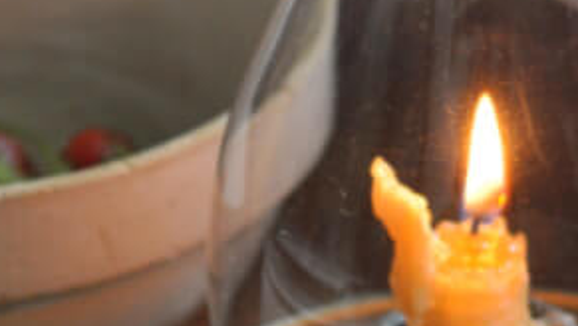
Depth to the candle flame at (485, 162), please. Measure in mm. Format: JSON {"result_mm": 676}
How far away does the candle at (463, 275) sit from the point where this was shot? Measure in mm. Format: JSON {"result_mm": 687}
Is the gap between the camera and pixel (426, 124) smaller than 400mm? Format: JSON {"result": false}
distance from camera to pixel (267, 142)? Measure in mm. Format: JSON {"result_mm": 700}
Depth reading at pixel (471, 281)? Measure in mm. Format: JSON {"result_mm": 687}
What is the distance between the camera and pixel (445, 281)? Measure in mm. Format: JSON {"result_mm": 688}
